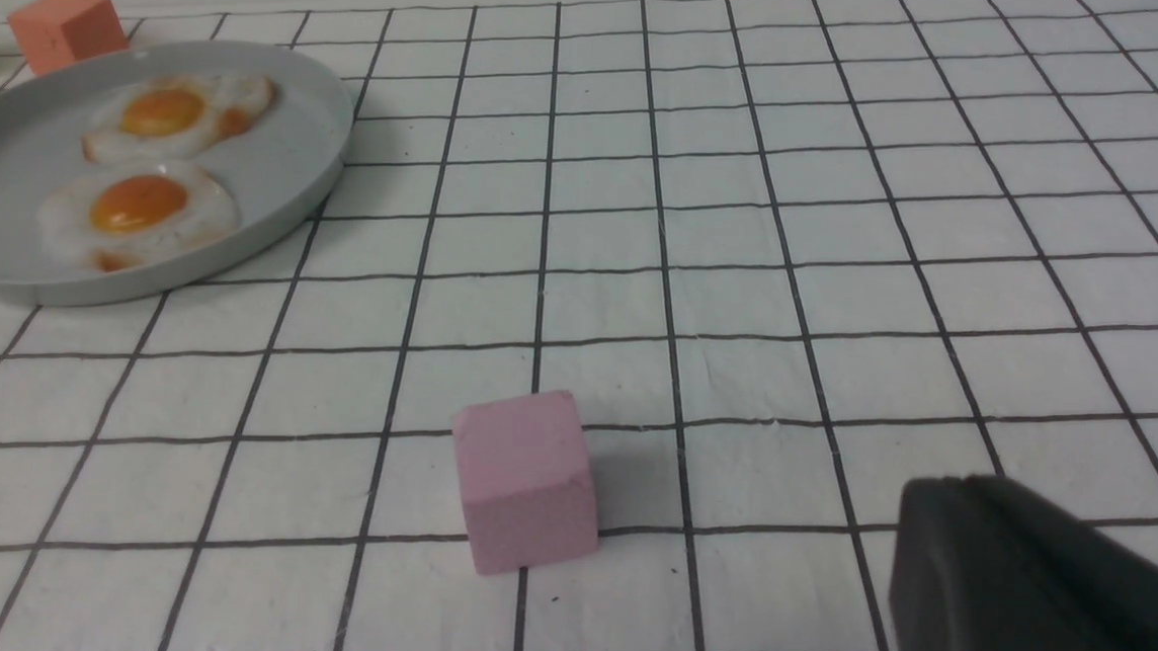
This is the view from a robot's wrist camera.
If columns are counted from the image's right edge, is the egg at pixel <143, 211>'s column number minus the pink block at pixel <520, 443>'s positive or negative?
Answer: Positive
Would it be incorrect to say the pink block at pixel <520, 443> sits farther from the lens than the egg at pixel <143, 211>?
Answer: Yes
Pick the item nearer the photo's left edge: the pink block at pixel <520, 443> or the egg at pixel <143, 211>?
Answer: The egg
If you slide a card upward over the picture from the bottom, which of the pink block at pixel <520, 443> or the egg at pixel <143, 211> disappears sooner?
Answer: The pink block
